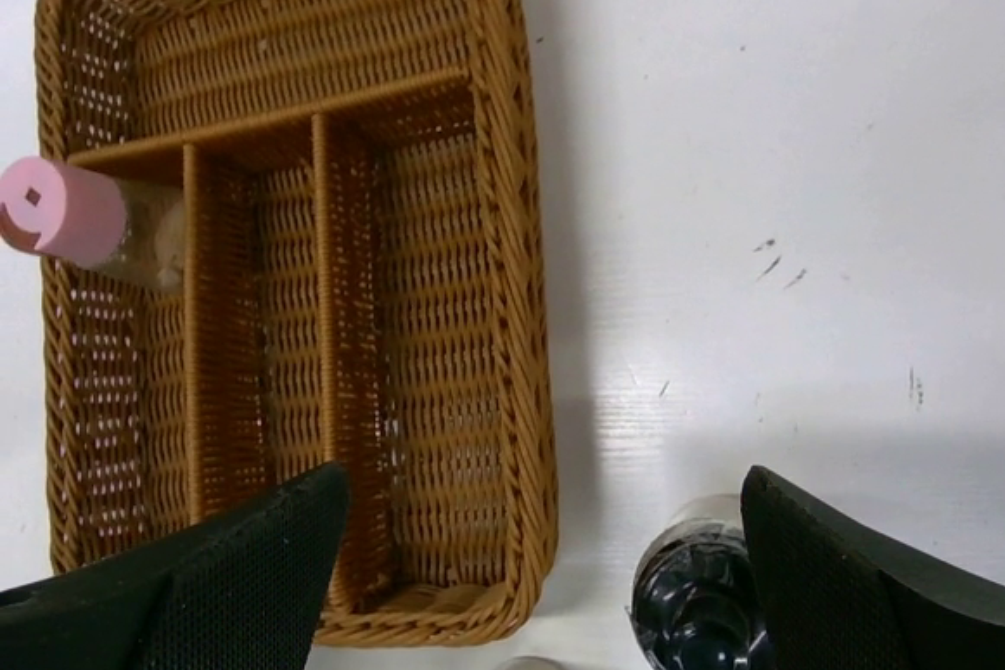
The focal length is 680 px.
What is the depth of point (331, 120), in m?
0.35
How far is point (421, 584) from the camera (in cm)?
37.0
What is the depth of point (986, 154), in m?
0.31
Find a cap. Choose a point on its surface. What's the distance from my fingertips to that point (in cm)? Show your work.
Where the fingertips would meet: at (542, 477), depth ≈ 14.9 cm
Cap: at (63, 212), depth ≈ 31.6 cm
Forward = object depth - fingertip depth = 31.6 - 14.9 = 16.7 cm
Right of the fingertips ≈ -23.3 cm
Down from the fingertips ≈ -10.3 cm
Total distance = √(forward² + right² + down²) = √(16.7² + (-23.3)² + (-10.3)²) = 30.5 cm
